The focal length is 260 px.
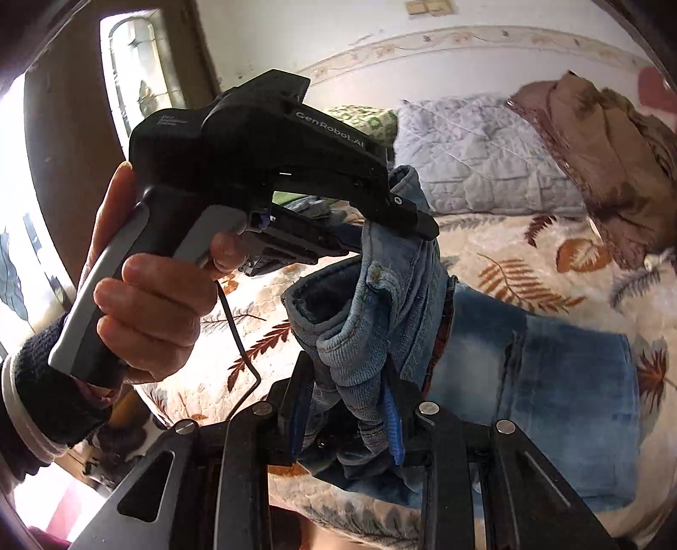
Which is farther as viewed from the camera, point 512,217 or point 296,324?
point 512,217

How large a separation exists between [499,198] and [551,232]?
0.129 meters

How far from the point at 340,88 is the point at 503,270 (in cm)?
96.5

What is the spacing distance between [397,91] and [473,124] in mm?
467

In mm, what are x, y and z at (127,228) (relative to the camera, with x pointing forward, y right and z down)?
(84, -90, -21)

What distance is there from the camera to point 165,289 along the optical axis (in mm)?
83

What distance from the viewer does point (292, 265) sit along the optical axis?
504 mm

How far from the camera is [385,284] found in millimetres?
125

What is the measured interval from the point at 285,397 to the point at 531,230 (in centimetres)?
52.6

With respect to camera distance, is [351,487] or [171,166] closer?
[171,166]

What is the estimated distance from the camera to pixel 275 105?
8.6cm

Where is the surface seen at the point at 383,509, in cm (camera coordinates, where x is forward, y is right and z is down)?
(14.4, 3.5, 18.6)

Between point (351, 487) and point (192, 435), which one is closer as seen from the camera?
point (192, 435)

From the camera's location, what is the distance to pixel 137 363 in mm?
76

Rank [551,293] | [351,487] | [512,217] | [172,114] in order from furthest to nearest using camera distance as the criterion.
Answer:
[512,217] → [551,293] → [351,487] → [172,114]

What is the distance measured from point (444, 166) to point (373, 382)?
0.526 m

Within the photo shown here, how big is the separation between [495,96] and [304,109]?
68.3 centimetres

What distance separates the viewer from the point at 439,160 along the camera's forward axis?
509 mm

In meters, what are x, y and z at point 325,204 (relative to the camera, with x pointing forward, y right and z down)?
(0.516, -0.025, -0.141)

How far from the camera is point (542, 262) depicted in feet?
1.075

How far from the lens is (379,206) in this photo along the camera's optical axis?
0.133m

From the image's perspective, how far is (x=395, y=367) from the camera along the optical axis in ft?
0.353

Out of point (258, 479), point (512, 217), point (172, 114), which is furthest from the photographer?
point (512, 217)
